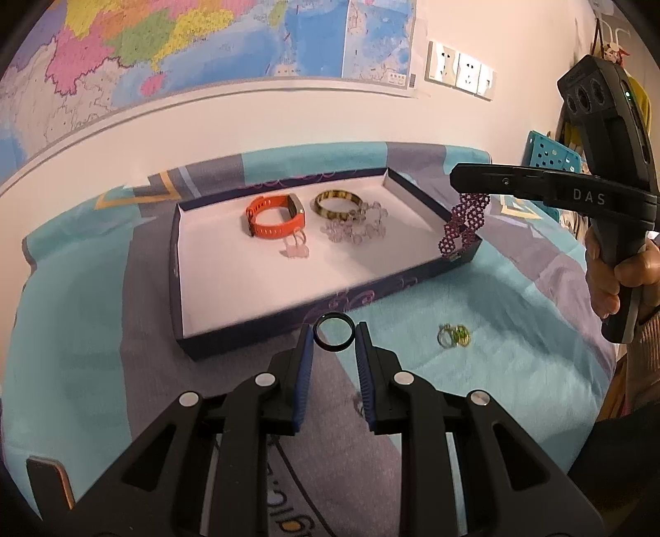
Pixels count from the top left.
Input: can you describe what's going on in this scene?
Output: a black gripper is holding a dark ring above a cloth-covered surface, near a shallow box with a few wrist accessories inside. another black gripper marked das, held by a hand on the right, has a patterned maroon and white item near its tip. a colourful map and some wall sockets are on the wall behind.
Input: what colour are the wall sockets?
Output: the wall sockets are white.
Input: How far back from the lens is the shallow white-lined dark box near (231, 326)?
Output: About 5.8 inches.
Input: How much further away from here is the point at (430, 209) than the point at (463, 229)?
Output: About 5.3 inches.
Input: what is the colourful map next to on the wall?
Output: it's next to the row of sockets.
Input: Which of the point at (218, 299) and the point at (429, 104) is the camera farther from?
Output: The point at (429, 104).
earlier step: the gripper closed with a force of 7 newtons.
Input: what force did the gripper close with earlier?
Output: 7 newtons
